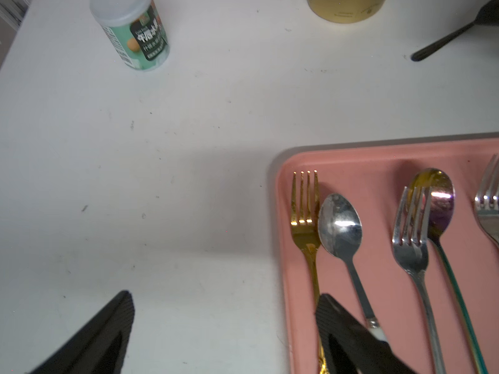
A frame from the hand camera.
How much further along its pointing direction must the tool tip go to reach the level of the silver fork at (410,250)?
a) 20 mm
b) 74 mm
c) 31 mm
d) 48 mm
b
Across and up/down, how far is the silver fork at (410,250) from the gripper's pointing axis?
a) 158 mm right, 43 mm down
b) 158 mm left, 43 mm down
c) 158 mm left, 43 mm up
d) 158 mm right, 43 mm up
a
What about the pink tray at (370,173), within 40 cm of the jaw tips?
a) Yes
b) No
a
